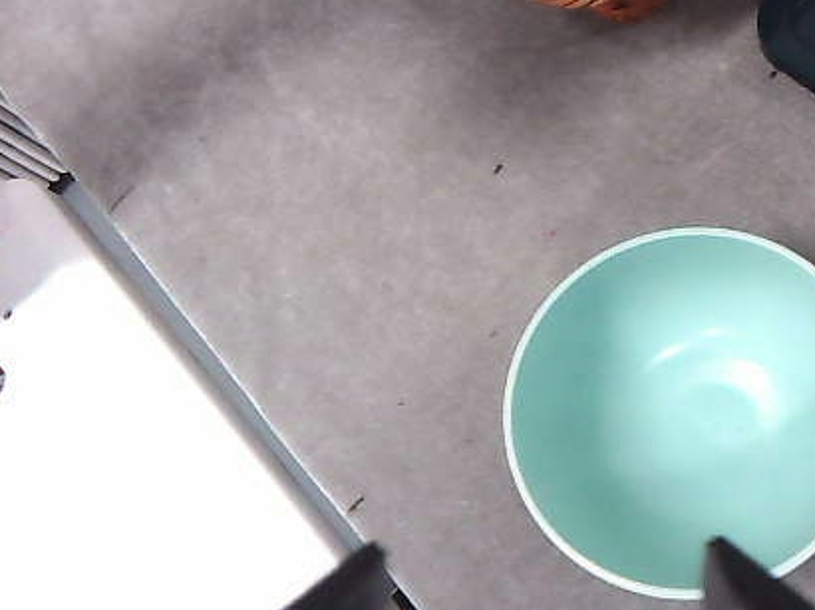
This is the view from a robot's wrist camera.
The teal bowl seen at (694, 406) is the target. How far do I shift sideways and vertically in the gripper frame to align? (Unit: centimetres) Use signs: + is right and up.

[5.6, -6.4]

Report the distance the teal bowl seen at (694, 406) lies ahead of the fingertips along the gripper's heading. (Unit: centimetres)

19.5

